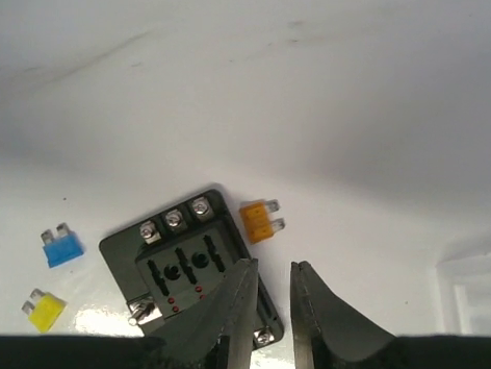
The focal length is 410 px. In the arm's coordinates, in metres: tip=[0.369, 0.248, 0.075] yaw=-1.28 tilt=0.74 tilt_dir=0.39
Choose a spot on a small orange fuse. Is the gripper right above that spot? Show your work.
Small orange fuse: at (260, 227)
Going straight down, the gripper lands at: (280, 239)
Error right in the picture: about -0.010 m
Error up in the picture: about 0.006 m
Picture right, in the arm's axes = (cos(yaw), sin(yaw)) = (cos(-1.28), sin(-1.28)) = (0.287, -0.958)
Picture up, in the arm's axes = (-sin(yaw), cos(yaw)) = (0.958, 0.287)
Move = error right * picture right + error up * picture up = -0.010 * (0.287, -0.958) + 0.006 * (0.958, 0.287) = (0.003, 0.011) m
Goal = tip + move = (0.369, 0.248) + (0.003, 0.011) = (0.372, 0.259) m
Length of the move = sqrt(0.003^2 + 0.011^2) = 0.011 m
Lined up (within 0.02 m)? 0.011 < 0.02, so yes
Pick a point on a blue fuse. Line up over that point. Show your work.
Blue fuse: at (61, 247)
Going straight down, the gripper lands at: (280, 239)
Error right in the picture: about -0.115 m
Error up in the picture: about -0.005 m
Picture right, in the arm's axes = (cos(yaw), sin(yaw)) = (cos(-1.28), sin(-1.28)) = (0.287, -0.958)
Picture up, in the arm's axes = (-sin(yaw), cos(yaw)) = (0.958, 0.287)
Move = error right * picture right + error up * picture up = -0.115 * (0.287, -0.958) + (-0.005) * (0.958, 0.287) = (-0.038, 0.109) m
Goal = tip + move = (0.369, 0.248) + (-0.038, 0.109) = (0.331, 0.357) m
Length of the move = sqrt((-0.038)^2 + 0.109^2) = 0.115 m
Already lined up (within 0.02 m)? 0.115 >= 0.02, so no
